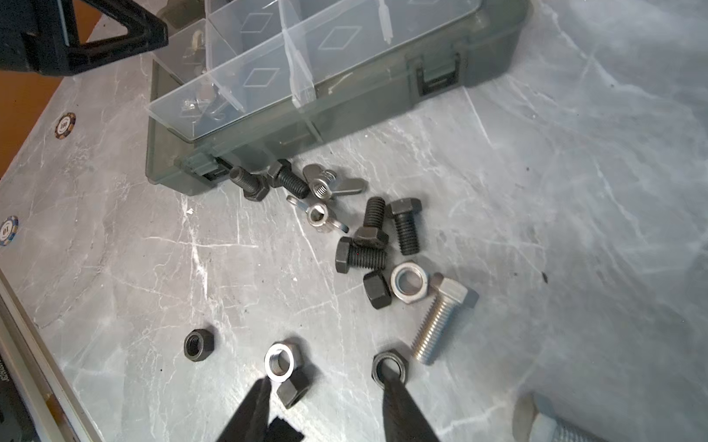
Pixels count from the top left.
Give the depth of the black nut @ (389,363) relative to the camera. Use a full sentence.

The black nut @ (389,363) is at a depth of 18.8 centimeters.

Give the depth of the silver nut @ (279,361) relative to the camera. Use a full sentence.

The silver nut @ (279,361) is at a depth of 20.8 centimeters.

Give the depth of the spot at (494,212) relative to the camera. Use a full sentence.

The spot at (494,212) is at a depth of 19.9 centimeters.

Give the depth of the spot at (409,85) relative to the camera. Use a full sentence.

The spot at (409,85) is at a depth of 20.7 centimeters.

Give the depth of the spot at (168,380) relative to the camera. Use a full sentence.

The spot at (168,380) is at a depth of 23.1 centimeters.

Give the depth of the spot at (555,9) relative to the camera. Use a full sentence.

The spot at (555,9) is at a depth of 22.6 centimeters.

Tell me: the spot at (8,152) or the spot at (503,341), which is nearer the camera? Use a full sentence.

Checking the spot at (8,152) against the spot at (503,341), the one with less depth is the spot at (503,341).

